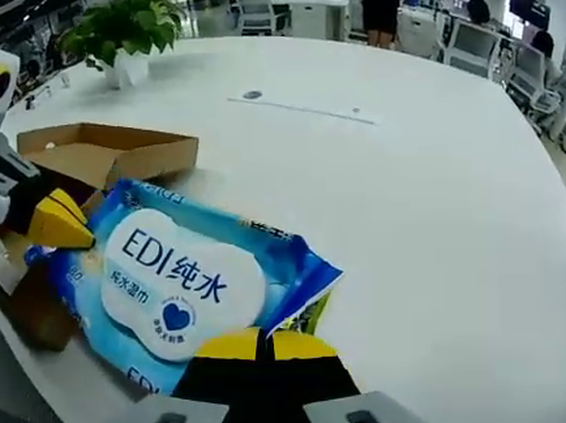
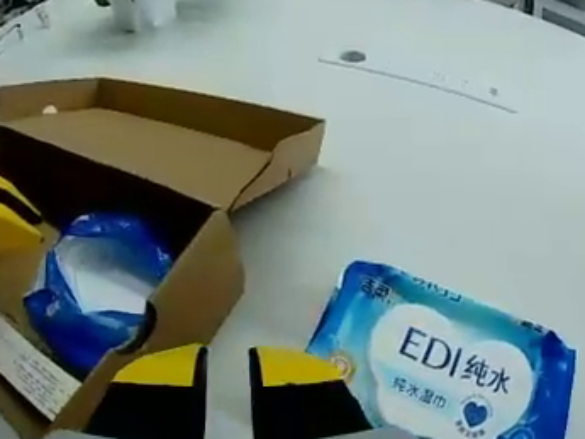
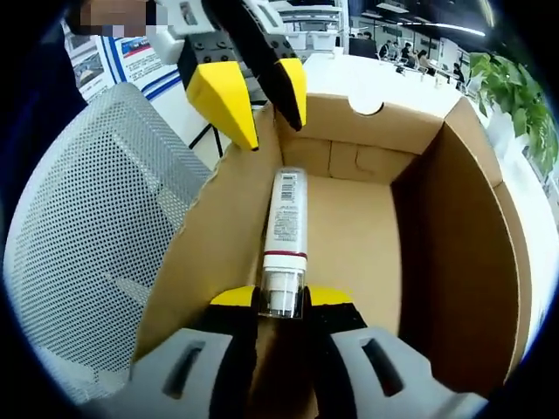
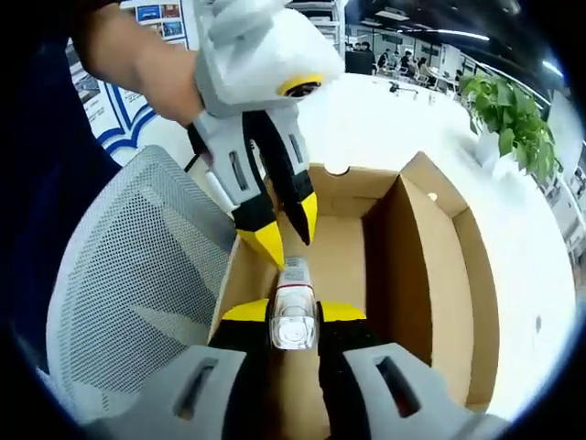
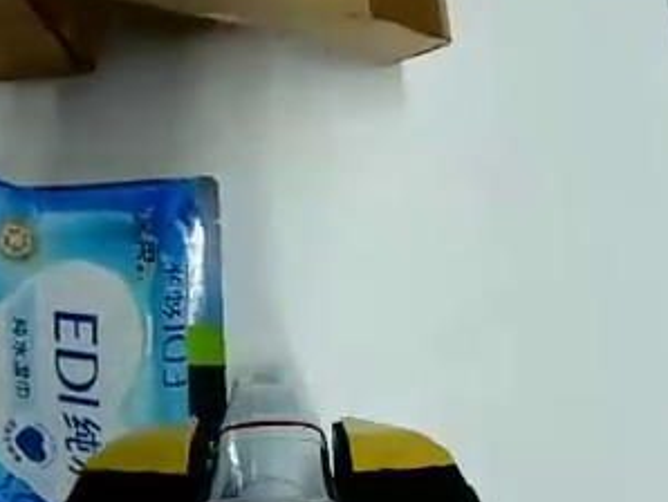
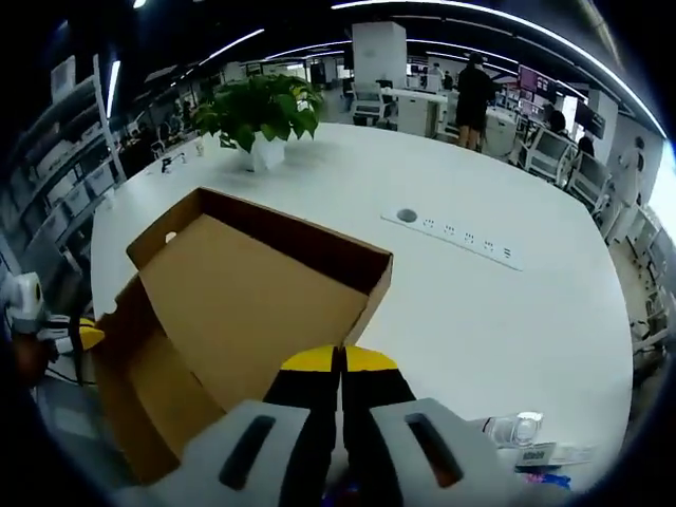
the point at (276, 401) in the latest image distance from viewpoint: 0.06 meters
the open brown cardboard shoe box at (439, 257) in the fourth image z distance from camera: 0.14 meters
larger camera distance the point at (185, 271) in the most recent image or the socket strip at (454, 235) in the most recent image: The socket strip at (454, 235) in the most recent image
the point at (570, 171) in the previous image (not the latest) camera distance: 0.23 meters
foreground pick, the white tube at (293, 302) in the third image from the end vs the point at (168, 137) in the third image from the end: The white tube at (293, 302) in the third image from the end
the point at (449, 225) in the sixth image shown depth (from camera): 0.39 meters
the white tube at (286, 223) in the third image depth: 0.13 meters
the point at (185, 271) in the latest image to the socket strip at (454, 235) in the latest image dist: 0.43 meters
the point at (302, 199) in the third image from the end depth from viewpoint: 0.16 meters
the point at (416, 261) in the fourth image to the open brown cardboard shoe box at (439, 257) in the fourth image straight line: 0.03 meters
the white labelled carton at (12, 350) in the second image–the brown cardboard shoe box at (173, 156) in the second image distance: 0.18 meters
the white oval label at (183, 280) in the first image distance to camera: 0.14 meters
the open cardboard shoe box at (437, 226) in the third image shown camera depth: 0.11 meters
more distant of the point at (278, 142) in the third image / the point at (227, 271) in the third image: The point at (278, 142) in the third image
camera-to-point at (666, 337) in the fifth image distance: 0.23 meters
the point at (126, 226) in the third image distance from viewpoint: 0.12 meters
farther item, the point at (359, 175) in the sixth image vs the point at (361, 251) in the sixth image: The point at (359, 175) in the sixth image
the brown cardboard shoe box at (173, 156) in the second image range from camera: 0.25 meters
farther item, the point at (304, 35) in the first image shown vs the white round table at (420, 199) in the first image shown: The point at (304, 35) in the first image shown
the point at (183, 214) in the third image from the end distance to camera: 0.22 meters
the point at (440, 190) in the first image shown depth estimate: 0.33 meters
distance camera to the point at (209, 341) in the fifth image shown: 0.18 meters
